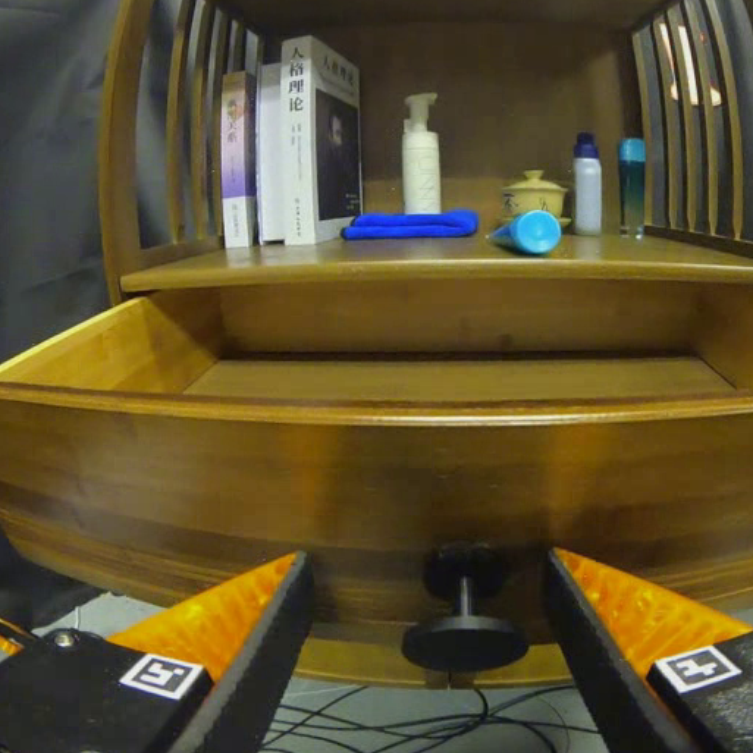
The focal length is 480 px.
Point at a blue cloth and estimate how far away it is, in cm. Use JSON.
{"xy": [457, 223], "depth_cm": 48.8}
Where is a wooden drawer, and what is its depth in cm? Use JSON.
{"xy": [665, 424], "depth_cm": 12.3}
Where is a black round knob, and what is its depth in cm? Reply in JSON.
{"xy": [470, 642], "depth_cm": 11.1}
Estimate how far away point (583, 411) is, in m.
0.125
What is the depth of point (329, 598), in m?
0.157
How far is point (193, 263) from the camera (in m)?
0.373
